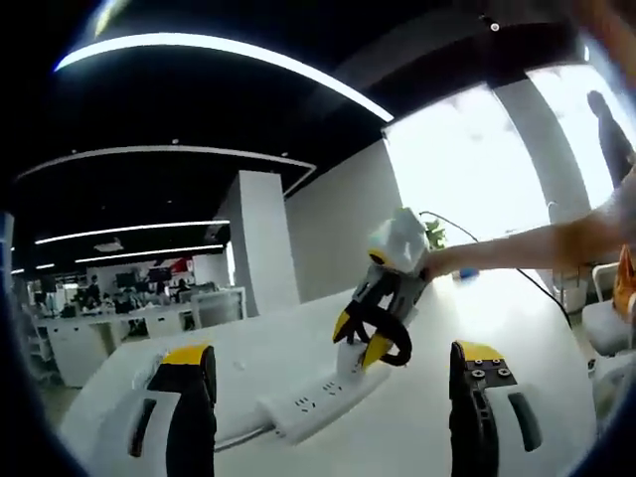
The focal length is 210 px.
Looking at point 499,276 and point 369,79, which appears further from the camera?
point 369,79

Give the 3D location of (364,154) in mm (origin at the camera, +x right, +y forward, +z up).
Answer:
(514, 2778, 1396)

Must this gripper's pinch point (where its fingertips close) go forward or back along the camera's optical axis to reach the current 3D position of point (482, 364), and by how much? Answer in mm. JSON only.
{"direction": "back", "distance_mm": 56}

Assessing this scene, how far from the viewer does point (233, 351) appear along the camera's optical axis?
492mm

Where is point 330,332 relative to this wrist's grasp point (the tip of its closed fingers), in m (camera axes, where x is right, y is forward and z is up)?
(0.008, 0.442, -0.179)

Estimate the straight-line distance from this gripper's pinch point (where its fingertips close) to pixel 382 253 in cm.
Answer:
13.8

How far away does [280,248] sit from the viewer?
2.96 metres

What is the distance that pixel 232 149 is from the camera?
2.35 meters

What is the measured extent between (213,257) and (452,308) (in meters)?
5.64

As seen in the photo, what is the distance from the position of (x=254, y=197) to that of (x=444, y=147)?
2.60m

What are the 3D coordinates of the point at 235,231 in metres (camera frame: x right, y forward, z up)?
(-1.389, 2.902, 0.302)

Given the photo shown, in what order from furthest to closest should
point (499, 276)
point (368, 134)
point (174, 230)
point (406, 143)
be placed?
point (174, 230) > point (368, 134) > point (406, 143) > point (499, 276)

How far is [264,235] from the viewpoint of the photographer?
9.288ft

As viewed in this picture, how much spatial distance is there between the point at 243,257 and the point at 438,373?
2789mm

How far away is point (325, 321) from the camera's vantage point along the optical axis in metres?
0.70

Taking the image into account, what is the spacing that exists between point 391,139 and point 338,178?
3.417 ft

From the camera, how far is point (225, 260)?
5112mm

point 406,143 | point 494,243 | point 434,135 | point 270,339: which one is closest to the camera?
point 494,243

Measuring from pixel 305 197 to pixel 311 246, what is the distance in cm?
92.8

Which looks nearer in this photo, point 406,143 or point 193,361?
point 193,361

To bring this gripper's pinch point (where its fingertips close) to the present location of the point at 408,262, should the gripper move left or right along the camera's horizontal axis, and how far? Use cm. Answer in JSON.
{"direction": "right", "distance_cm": 9.6}

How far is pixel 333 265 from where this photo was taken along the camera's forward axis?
3375 mm

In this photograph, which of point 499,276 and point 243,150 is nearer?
point 499,276

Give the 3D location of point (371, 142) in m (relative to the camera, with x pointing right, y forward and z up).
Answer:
(0.606, 2.669, 1.548)

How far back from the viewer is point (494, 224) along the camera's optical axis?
1687 millimetres

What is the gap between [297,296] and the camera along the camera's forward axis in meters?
3.02

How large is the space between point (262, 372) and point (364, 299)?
0.26 meters
